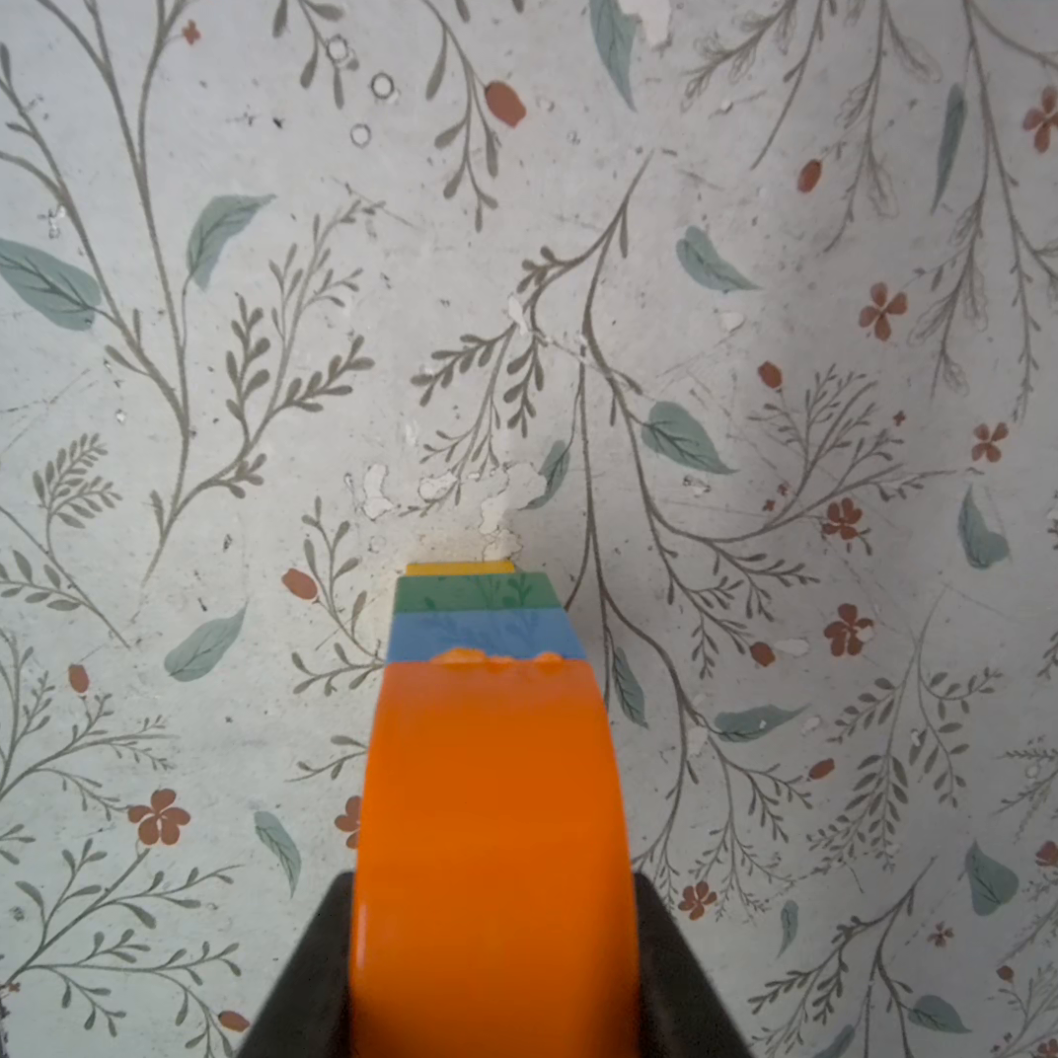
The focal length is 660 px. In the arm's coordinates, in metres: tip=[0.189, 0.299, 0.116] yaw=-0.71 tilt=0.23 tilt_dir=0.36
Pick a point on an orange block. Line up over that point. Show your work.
Orange block: pixel (494, 897)
Where the gripper would land: (495, 915)
Offset right in the picture: about -0.002 m
Offset up in the picture: about 0.016 m
Picture right, in the arm's axes = (cos(yaw), sin(yaw)) = (cos(-0.71), sin(-0.71)) = (0.758, -0.652)
Picture up, in the arm's axes = (-sin(yaw), cos(yaw)) = (0.652, 0.758)
Move = offset right * picture right + offset up * picture up = -0.002 * (0.758, -0.652) + 0.016 * (0.652, 0.758) = (0.009, 0.013) m
Target = tip + move = (0.189, 0.299) + (0.009, 0.013) = (0.198, 0.312) m
Length of the move = sqrt(0.009^2 + 0.013^2) = 0.016 m
Lined up before the move (within 0.02 m)? 0.016 < 0.02, so yes
